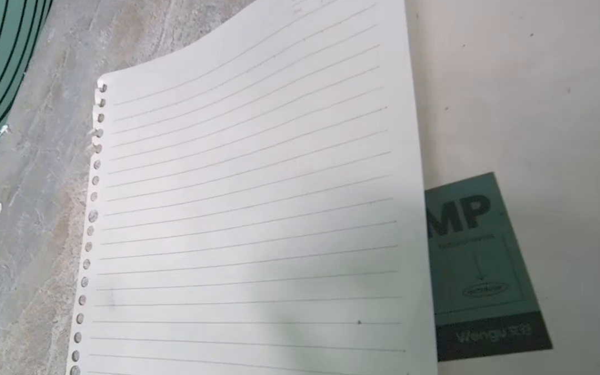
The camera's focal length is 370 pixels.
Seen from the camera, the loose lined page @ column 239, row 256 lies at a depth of 168 millimetres.
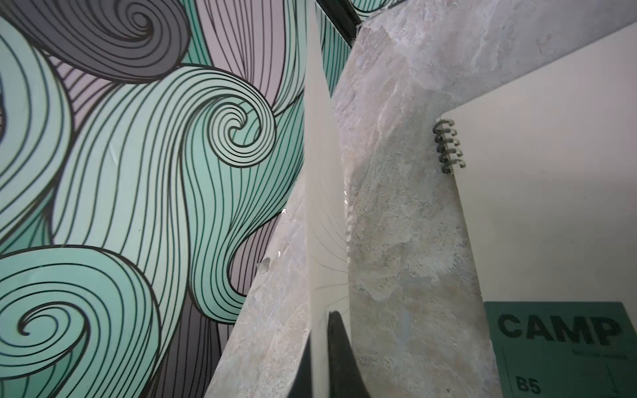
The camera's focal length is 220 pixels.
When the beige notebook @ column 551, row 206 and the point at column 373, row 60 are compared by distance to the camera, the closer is the beige notebook @ column 551, row 206.
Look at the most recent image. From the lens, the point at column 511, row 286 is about 136 millimetres away.
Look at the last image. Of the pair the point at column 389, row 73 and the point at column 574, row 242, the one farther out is the point at column 389, row 73.
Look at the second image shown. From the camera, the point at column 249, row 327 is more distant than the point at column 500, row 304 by 150 millimetres.
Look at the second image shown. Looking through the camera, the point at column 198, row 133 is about 308 millimetres away.
